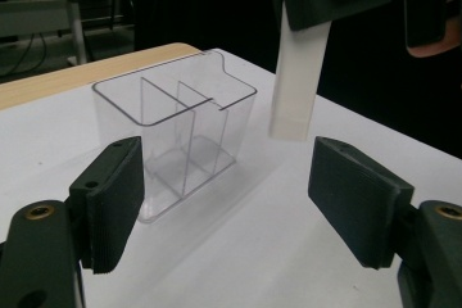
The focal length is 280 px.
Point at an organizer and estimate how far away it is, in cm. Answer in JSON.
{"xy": [177, 103], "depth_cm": 19.9}
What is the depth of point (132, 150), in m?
0.095
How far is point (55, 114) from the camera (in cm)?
32.1
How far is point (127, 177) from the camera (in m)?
0.088
